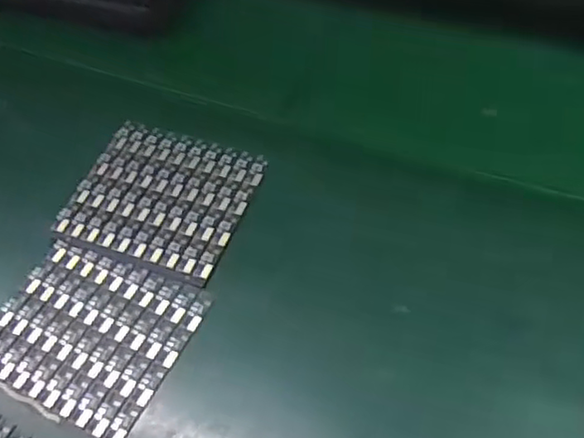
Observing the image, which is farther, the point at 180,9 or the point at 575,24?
the point at 575,24

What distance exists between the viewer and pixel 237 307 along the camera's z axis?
0.331 m

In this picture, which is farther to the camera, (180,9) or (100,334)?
(180,9)

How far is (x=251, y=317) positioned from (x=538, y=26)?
62.8cm

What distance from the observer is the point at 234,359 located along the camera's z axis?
318 mm

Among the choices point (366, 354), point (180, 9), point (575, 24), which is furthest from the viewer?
point (575, 24)

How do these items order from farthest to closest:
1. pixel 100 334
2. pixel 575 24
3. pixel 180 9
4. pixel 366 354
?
pixel 575 24
pixel 180 9
pixel 100 334
pixel 366 354

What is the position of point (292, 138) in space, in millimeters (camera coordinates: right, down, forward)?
(1, -48, 383)

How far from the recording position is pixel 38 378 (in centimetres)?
33.6

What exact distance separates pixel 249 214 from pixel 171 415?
109 millimetres

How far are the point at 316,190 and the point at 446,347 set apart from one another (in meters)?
0.111

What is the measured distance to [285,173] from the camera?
14.43 inches

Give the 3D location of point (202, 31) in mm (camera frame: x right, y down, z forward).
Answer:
(-62, -133, 457)

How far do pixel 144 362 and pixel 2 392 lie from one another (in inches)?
2.77

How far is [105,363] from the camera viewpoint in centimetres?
33.3

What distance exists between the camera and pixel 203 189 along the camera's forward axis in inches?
14.65

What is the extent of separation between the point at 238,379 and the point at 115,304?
80 mm

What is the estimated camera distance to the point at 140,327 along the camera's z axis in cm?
33.8

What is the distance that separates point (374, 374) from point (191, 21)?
0.286m

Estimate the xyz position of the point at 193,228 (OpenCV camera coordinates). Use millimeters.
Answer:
(-53, 5, 361)

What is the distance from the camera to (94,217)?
0.379 m

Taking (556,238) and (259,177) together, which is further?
(259,177)

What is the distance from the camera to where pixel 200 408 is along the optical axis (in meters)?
0.312
